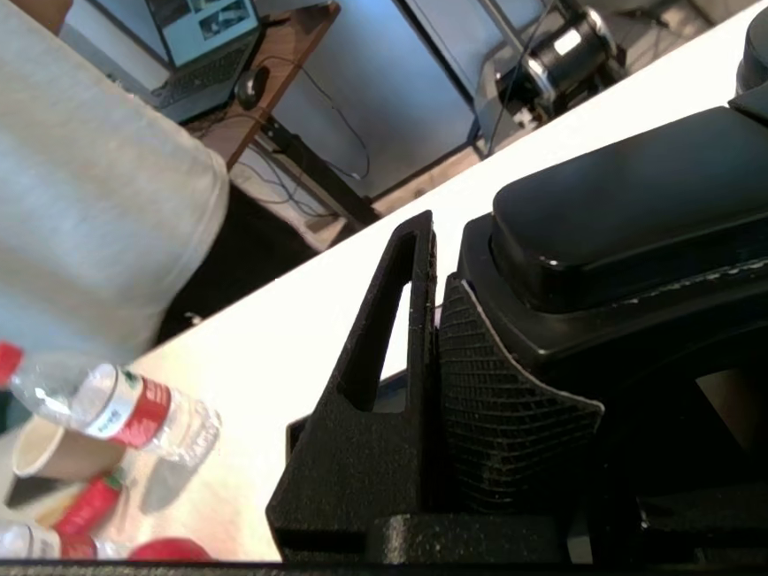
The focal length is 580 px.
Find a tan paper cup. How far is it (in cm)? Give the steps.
Pixel: (57, 453)
Opposite edges: (15, 442), (104, 471)
Size in pixels = sqrt((104 - 15)^2 + (471 - 442)^2) = 94 px
Physical size: about 9.7 cm
Distance = focal length * physical size / size in pixels = 580 * 9.7 / 94 = 59.9 cm
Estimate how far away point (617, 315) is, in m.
0.067
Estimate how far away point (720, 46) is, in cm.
48.9
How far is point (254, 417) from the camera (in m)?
0.568
